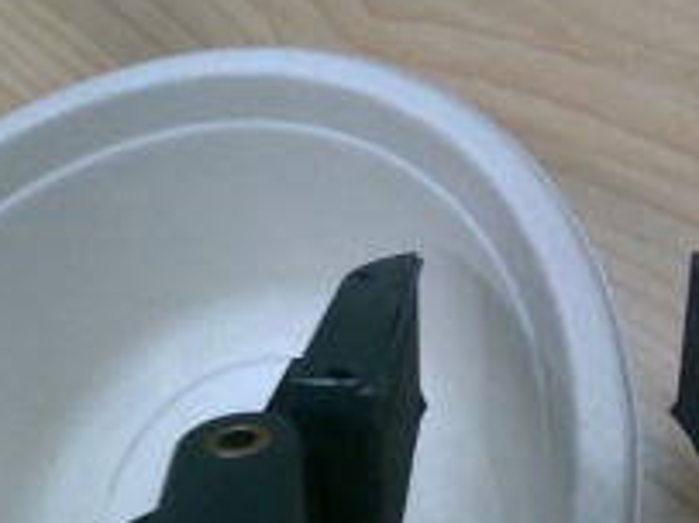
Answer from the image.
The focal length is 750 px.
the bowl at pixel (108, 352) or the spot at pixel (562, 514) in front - The spot at pixel (562, 514).
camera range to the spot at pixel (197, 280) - 15.4cm.
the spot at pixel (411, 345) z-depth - 8.6cm.
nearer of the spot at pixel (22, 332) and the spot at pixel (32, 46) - The spot at pixel (22, 332).
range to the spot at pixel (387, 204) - 12.7cm.
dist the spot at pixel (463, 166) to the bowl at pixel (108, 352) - 8.4cm.
